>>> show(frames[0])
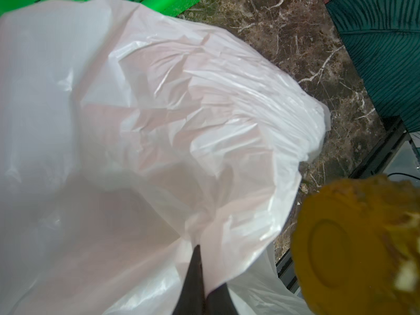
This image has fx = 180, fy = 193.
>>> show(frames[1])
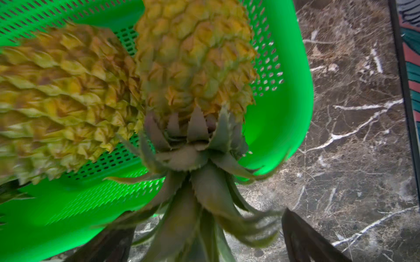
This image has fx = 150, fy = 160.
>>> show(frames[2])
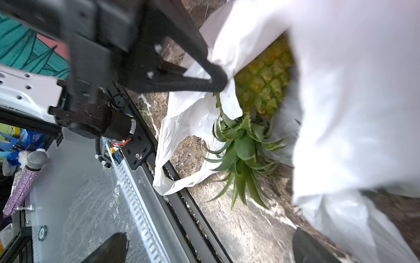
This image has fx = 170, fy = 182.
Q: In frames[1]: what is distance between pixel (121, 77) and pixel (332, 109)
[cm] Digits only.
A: 29.7
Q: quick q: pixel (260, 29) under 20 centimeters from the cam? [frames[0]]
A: no
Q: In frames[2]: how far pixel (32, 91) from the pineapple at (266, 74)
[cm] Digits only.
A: 33.8
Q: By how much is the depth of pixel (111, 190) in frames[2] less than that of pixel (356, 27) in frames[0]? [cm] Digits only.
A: 8.8
